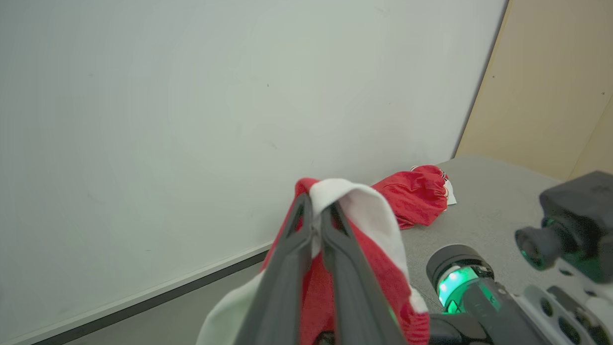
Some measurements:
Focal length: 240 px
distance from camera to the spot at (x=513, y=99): 1.337 m
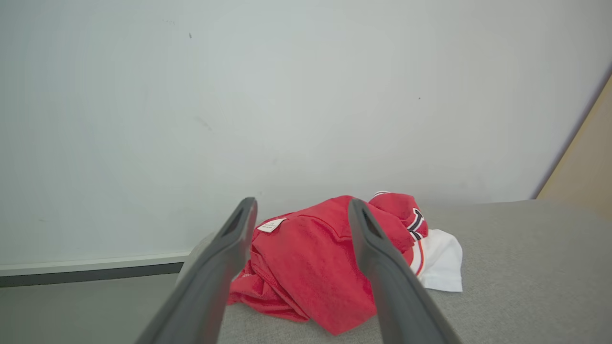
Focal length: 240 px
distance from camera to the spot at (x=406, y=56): 0.538 m
